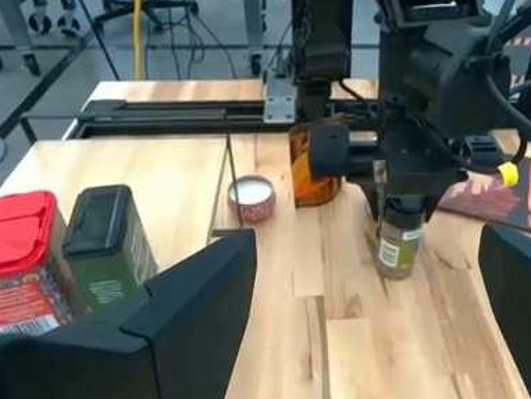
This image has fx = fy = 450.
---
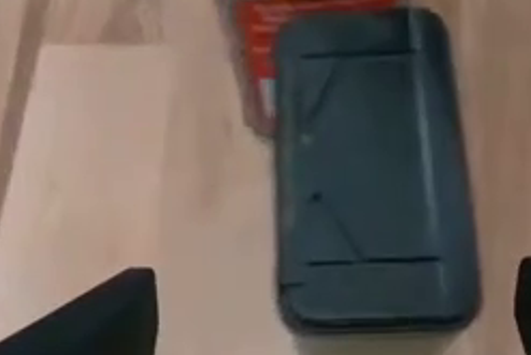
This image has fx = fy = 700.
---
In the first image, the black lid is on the left.
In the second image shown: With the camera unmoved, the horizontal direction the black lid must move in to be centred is left.
